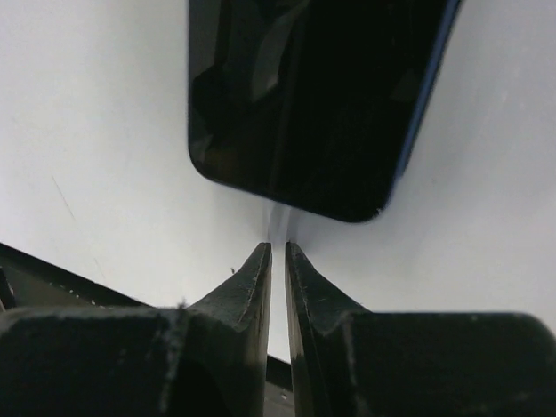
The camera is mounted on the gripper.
What's the 3D distance the spot at pixel (423, 37) to the spot at pixel (375, 111)?
2.4 cm.
In this picture, how far from the camera is the spot at pixel (340, 234)?
14.7 cm.
What is the distance between the camera and the spot at pixel (162, 212)?
17.8 cm.
Work out how far the spot at pixel (397, 211) is from the camera's viewpoint.
13.4 cm.
Need to know the nearer one: the spot at pixel (423, 37) or the spot at pixel (115, 93).
The spot at pixel (423, 37).
Distance of the spot at pixel (390, 59) from the lens?
10.6 cm.
What is the distance between the spot at pixel (162, 212) and the spot at pixel (340, 234), measured point to point?
9.0 cm.
distance camera the spot at pixel (375, 111)
11.4 cm.
